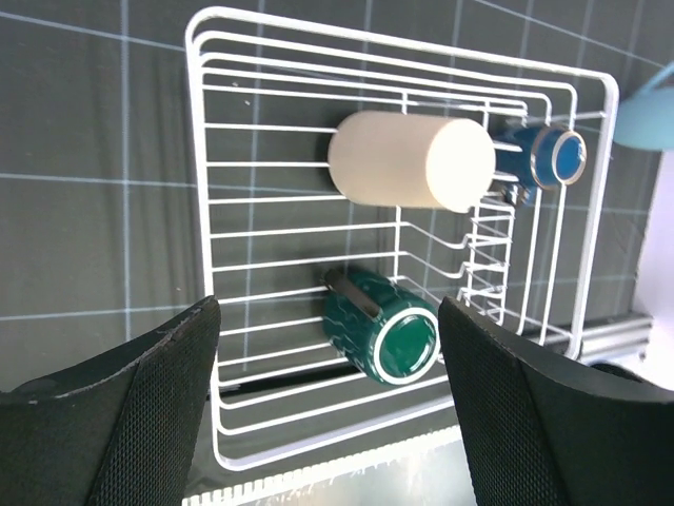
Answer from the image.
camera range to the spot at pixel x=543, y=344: 60.3 cm
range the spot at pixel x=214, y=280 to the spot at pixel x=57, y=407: 32.4 cm
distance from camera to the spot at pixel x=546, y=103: 51.8 cm
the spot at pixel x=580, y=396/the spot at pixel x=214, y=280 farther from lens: The spot at pixel x=214, y=280
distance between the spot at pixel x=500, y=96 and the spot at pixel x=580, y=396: 48.8 cm
